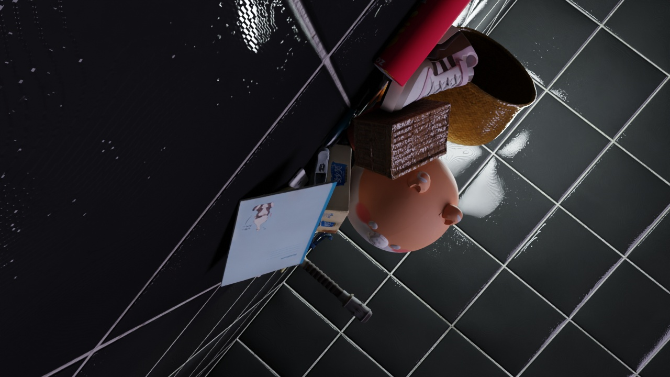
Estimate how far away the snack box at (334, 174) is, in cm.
111.1
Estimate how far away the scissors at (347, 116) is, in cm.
98.1
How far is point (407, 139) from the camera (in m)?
0.936
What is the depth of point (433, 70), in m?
0.922
